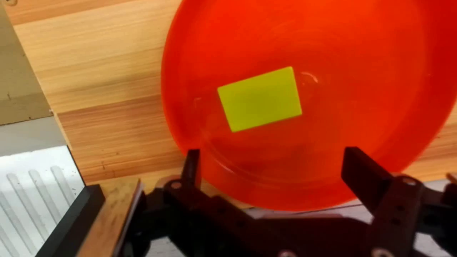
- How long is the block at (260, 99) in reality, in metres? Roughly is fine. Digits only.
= 0.04
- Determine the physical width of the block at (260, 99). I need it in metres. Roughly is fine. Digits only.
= 0.03
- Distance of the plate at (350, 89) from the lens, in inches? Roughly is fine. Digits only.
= 7
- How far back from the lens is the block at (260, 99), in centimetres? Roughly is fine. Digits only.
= 15
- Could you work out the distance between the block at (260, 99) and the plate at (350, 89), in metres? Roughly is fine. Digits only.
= 0.08
